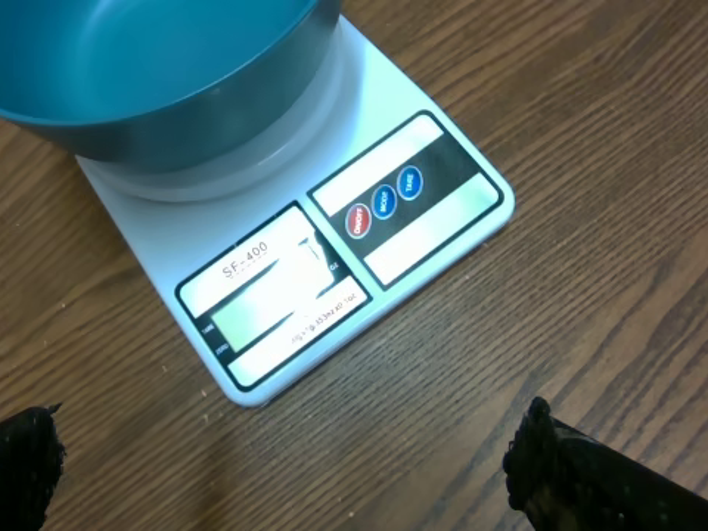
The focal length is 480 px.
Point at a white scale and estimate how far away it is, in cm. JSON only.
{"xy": [286, 236], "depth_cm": 21.1}
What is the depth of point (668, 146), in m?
0.218
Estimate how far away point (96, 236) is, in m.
0.249
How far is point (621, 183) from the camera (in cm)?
21.6
